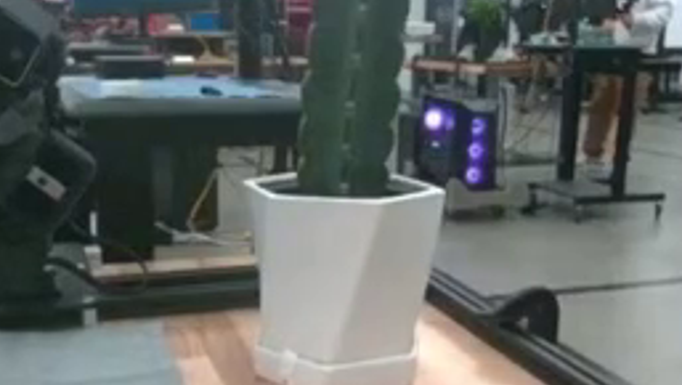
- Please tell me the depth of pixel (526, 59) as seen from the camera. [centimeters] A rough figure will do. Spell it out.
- four hundred ninety-five centimetres
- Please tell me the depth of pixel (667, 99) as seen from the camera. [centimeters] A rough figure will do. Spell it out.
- six hundred nineteen centimetres
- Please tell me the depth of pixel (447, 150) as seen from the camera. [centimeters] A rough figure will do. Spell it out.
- five hundred seven centimetres
